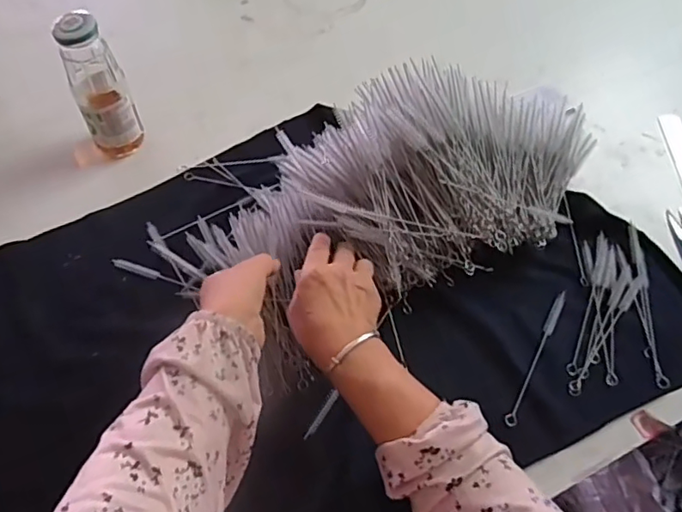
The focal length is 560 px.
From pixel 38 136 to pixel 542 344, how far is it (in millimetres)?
644

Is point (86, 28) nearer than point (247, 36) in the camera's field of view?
Yes

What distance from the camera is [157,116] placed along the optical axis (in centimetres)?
72.2

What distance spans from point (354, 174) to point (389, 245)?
0.255 feet

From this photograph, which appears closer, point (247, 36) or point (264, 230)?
point (264, 230)

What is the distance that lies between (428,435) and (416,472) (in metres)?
0.028

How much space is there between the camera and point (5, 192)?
651 mm

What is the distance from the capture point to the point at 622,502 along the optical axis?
74.1 cm

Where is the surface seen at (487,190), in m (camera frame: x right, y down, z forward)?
(0.149, -0.067, 0.571)

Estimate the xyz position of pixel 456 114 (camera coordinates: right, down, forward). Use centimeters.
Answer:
(11.7, -14.3, 56.7)

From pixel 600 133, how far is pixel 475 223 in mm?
309

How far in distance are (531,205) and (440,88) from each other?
0.157 metres

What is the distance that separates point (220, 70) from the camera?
0.790 metres

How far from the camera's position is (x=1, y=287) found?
0.577m

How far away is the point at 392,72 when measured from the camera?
0.572m

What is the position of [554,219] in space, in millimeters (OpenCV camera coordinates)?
(225, -39, 592)

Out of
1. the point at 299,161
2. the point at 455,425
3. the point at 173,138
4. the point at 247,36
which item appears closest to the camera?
the point at 455,425

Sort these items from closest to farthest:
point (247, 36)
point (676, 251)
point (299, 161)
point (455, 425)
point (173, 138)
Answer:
point (455, 425) → point (299, 161) → point (676, 251) → point (173, 138) → point (247, 36)

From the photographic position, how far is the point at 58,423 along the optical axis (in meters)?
0.519

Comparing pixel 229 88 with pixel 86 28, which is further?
pixel 229 88

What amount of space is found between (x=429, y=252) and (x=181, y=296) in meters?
0.254

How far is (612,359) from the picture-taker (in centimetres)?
55.5

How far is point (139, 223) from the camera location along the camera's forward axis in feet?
2.040
